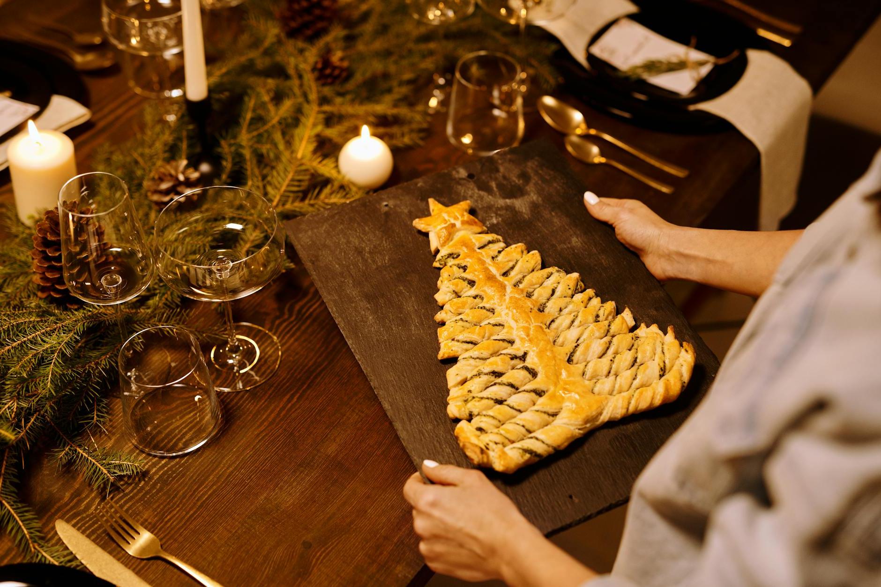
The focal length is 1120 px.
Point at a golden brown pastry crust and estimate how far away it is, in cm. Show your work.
Pixel: (535, 347)
Opposite edges: (413, 223), (622, 416)
Apparent size = sqrt((622 - 413)**2 + (416 - 223)**2) = 284 px
Physical size ~ 24.8 cm
Distance from the camera = focal length * physical size / apparent size = 1120 * 24.8 / 284 = 97.8 cm
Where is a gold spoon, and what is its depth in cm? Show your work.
Pixel: (580, 127)
Opposite edges: (538, 104), (686, 176)
Apparent size = sqrt((686 - 538)**2 + (176 - 104)**2) = 165 px
Physical size ~ 18.8 cm
Distance from the camera = focal length * physical size / apparent size = 1120 * 18.8 / 165 = 127.6 cm
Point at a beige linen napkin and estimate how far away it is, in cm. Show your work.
Pixel: (770, 128)
Opposite edges: (759, 50), (779, 225)
Apparent size = sqrt((779 - 759)**2 + (225 - 50)**2) = 176 px
Physical size ~ 20.6 cm
Distance from the camera = focal length * physical size / apparent size = 1120 * 20.6 / 176 = 131.1 cm
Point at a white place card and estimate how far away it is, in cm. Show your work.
Pixel: (648, 48)
Opposite edges: (600, 37), (705, 75)
Apparent size = sqrt((705 - 600)**2 + (75 - 37)**2) = 112 px
Physical size ~ 13.5 cm
Distance from the camera = focal length * physical size / apparent size = 1120 * 13.5 / 112 = 135.0 cm
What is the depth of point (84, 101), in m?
1.250
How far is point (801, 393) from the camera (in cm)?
70.4
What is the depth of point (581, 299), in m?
1.020
